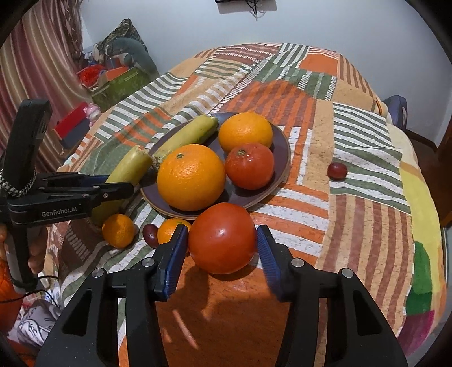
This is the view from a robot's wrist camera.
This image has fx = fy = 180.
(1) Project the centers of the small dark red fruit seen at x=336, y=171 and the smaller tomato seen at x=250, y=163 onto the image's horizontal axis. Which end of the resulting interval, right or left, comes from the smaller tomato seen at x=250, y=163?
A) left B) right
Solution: A
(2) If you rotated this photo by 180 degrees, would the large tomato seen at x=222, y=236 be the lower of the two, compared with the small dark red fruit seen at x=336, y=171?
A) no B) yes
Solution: A
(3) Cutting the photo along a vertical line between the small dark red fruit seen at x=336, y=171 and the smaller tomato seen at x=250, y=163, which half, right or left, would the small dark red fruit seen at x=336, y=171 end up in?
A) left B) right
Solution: B
